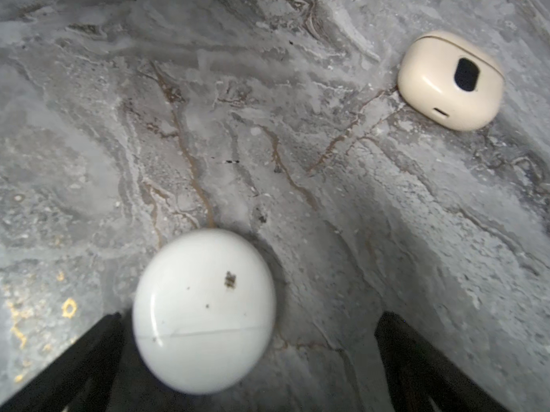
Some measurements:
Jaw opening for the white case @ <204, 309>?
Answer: Around 48mm, I'd say.
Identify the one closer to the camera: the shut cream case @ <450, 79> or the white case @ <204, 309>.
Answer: The white case is closer.
